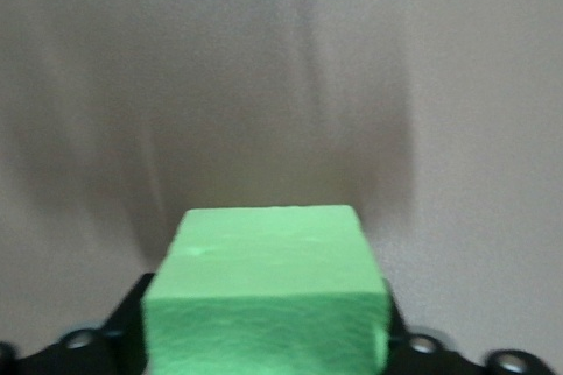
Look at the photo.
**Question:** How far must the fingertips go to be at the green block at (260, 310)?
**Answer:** About 63 mm

